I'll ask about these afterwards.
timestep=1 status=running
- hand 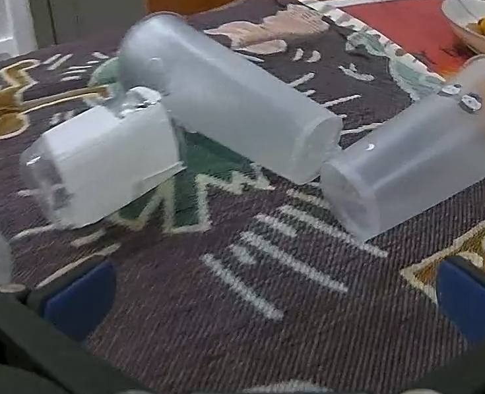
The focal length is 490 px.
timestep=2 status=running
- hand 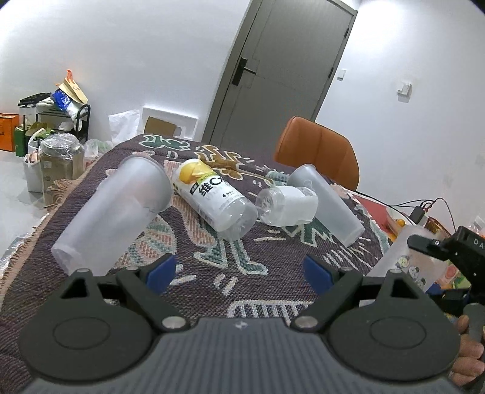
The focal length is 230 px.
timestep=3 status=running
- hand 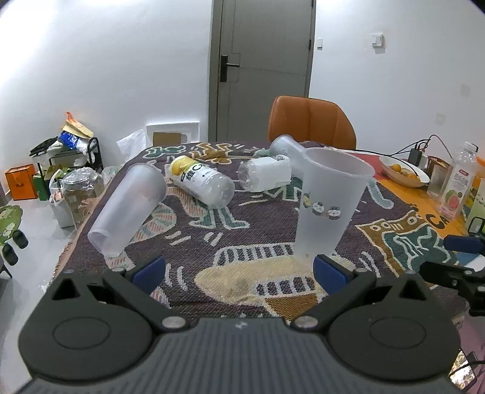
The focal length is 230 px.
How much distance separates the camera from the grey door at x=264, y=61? Approx. 156 centimetres.
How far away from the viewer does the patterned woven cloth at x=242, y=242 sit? Approx. 33 centimetres.
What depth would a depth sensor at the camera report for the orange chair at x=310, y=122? Approx. 98 centimetres.
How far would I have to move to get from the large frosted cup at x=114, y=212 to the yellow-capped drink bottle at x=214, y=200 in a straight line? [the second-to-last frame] Approx. 13 centimetres.
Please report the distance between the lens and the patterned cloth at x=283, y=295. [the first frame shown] Approx. 27 centimetres.
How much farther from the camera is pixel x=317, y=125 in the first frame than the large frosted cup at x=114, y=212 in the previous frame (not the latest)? 12 centimetres.
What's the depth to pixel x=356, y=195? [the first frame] Approx. 28 centimetres.
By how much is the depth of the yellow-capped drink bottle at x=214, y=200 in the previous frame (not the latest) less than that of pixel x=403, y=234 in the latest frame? 7 centimetres.
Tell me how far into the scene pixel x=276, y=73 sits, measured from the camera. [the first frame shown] Approx. 47 centimetres.
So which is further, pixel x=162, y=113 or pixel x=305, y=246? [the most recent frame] Pixel x=162, y=113.
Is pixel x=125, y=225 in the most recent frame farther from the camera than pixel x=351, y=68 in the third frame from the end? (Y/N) N.
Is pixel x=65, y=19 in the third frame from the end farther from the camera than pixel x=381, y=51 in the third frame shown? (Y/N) Y.
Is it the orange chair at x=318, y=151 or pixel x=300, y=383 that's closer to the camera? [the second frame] Pixel x=300, y=383.
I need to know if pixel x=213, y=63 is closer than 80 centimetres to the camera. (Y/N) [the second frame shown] N.
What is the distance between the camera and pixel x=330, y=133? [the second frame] Approx. 96 centimetres.
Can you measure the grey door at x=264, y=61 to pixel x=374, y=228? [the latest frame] Approx. 169 centimetres.
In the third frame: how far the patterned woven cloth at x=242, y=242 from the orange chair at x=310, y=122 Approx. 85 centimetres.
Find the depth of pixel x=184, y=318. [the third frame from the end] Approx. 26 centimetres.
